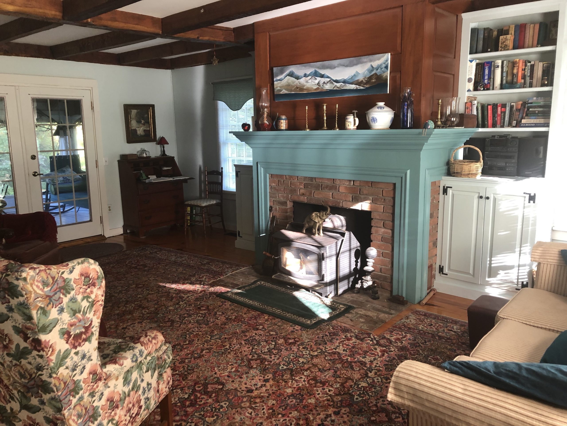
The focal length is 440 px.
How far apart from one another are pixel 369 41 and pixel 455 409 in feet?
10.1

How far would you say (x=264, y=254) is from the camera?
430 centimetres

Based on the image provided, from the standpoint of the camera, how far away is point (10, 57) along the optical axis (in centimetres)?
524

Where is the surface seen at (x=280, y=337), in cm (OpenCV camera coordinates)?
(-2, 88, 314)

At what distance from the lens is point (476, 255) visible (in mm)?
3654

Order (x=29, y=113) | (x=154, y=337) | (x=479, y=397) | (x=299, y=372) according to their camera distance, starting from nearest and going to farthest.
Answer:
(x=479, y=397), (x=154, y=337), (x=299, y=372), (x=29, y=113)

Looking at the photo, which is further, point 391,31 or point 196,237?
point 196,237

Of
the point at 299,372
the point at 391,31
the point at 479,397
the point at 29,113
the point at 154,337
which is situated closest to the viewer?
the point at 479,397

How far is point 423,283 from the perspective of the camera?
3.75 metres

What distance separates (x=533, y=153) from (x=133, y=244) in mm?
4654

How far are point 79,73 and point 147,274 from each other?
3083mm

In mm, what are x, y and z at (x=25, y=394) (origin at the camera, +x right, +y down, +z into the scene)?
(-908, 638, 1551)

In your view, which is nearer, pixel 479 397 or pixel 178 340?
pixel 479 397

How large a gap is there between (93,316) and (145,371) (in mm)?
455

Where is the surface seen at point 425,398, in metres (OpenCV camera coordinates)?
(0.45, 0.58, 1.39)

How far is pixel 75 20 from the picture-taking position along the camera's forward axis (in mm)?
3545

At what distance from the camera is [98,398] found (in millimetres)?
1633

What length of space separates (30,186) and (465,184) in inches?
199

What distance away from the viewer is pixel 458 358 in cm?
180

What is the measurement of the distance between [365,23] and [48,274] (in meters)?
3.19

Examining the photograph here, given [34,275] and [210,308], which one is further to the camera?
[210,308]

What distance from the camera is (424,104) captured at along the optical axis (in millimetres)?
3484

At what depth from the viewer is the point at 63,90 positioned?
5727 mm
